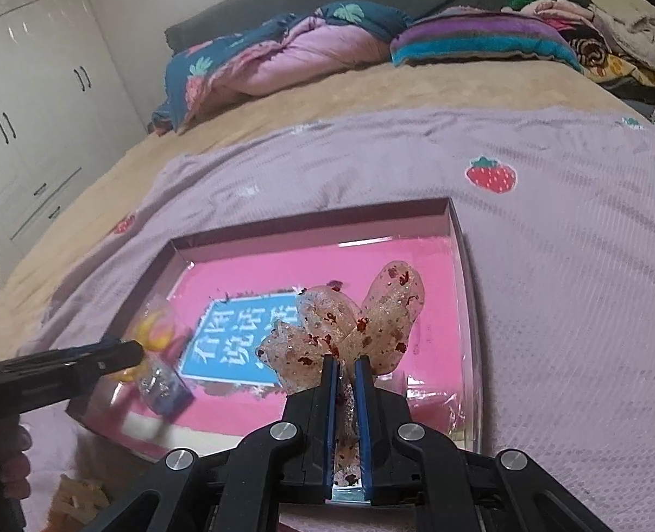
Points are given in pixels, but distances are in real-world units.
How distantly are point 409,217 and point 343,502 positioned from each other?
0.733 feet

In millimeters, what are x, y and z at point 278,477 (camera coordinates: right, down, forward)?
(-12, 48, 65)

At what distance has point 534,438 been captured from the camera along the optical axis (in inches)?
5.28

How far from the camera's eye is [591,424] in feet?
0.41

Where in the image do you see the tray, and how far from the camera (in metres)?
(321, 254), 0.304 metres

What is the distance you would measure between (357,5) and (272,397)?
49.79 inches

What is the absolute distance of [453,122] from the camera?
449mm

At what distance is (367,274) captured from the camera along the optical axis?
26.8 centimetres

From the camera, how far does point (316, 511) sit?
0.467 ft

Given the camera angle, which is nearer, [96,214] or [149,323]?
[149,323]

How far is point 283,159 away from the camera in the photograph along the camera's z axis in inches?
19.58

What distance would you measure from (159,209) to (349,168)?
33.6cm

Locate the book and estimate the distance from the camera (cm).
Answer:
(250, 296), 29.1 cm

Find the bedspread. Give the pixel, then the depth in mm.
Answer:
[592,252], 204 mm

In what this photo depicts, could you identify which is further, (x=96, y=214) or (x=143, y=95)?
(x=143, y=95)

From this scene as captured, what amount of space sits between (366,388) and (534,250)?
0.20 meters

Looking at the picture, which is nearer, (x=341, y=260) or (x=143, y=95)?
(x=341, y=260)

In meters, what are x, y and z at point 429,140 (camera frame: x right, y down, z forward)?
(0.137, -0.173, 0.419)

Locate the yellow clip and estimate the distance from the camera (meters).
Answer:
(152, 334), 0.240 meters

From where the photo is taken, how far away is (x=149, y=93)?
7.235ft

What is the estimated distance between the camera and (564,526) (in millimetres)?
39
